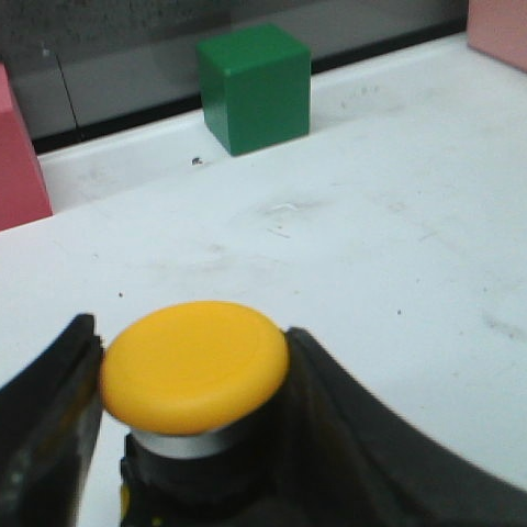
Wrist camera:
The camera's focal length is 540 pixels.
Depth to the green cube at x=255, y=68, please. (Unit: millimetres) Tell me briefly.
The camera sees the green cube at x=255, y=68 at a depth of 274 millimetres.
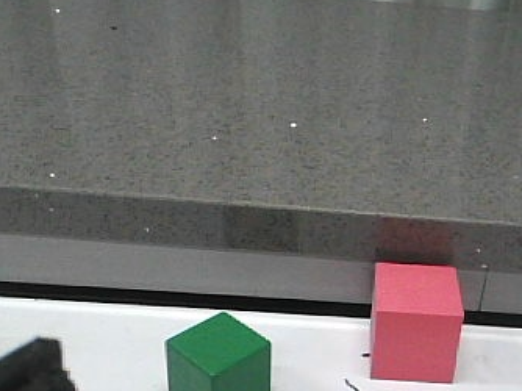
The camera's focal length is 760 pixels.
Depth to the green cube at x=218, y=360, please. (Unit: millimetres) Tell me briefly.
The camera sees the green cube at x=218, y=360 at a depth of 467 millimetres.
